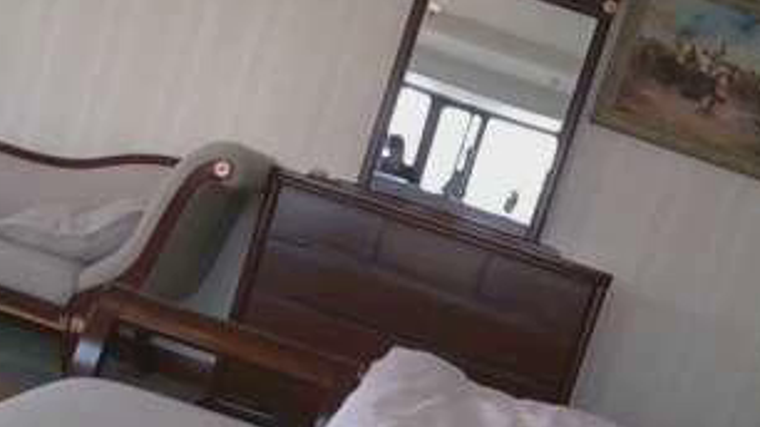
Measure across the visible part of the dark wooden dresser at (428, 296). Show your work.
Actual size: about 111.1 cm
Opposite edges: (255, 240), (586, 348)
Apparent size = sqrt((586 - 255)^2 + (348 - 240)^2) = 348 px
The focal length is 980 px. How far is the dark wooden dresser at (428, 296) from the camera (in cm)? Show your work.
Distance from the camera = focal length * actual size / apparent size = 980 * 111.1 / 348 = 312.9 cm
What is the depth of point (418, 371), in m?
1.540
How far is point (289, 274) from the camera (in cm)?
313.6
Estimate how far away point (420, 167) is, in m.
3.542
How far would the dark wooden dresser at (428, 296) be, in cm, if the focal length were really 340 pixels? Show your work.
Distance from the camera = focal length * actual size / apparent size = 340 * 111.1 / 348 = 108.5 cm
